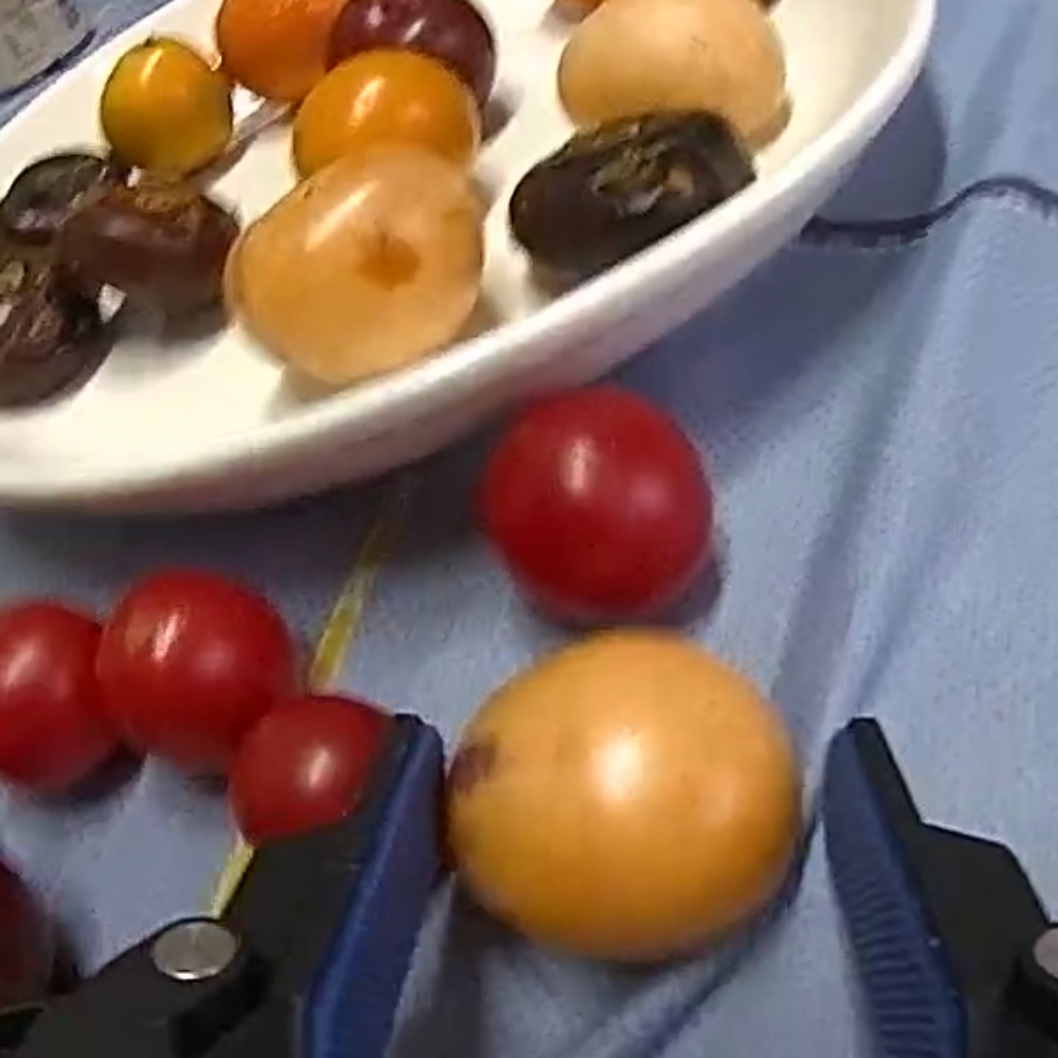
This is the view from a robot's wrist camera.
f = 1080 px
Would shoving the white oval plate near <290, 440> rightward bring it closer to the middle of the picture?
yes
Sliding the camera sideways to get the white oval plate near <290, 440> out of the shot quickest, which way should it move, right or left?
right
